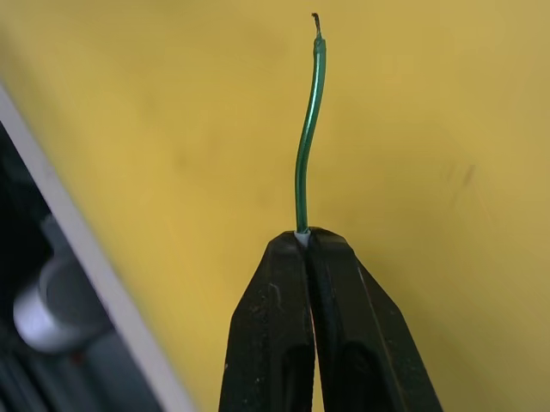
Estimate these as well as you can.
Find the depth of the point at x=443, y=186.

Around 0.145 metres.

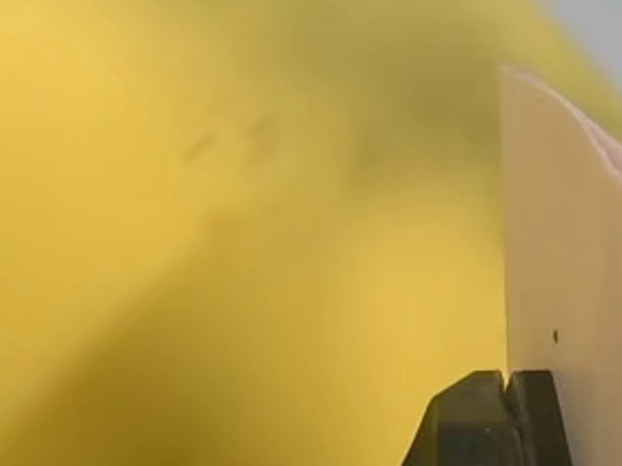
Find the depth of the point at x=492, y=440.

Around 0.071 metres.

